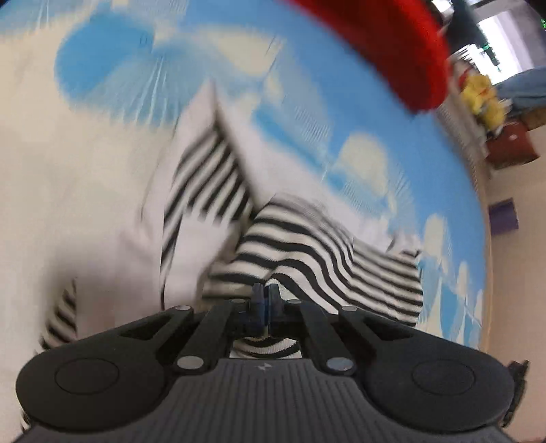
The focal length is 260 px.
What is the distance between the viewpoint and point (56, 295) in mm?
146

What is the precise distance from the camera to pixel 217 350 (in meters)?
0.069

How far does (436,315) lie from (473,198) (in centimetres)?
80.2

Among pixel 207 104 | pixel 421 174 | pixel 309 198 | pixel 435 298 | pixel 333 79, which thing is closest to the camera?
pixel 207 104

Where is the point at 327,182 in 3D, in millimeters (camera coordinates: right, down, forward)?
(82, -62, 336)

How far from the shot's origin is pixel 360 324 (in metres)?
0.081

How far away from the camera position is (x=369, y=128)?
44.3cm

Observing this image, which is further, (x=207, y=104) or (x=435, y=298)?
(x=435, y=298)

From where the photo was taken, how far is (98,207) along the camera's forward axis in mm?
180

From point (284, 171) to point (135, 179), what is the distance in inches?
6.47

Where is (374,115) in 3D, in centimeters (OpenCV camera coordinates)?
(22.8, -24.2, 47.2)

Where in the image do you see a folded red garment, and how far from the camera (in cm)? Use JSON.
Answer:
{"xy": [392, 44], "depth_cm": 44.3}

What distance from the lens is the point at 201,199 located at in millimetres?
233

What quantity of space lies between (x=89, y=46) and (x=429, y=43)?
2.148 ft

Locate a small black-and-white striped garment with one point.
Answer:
[307, 252]

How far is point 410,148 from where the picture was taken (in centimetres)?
54.5

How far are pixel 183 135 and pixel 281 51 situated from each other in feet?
0.822

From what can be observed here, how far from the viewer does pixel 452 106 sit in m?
0.914

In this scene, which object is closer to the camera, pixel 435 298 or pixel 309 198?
pixel 309 198
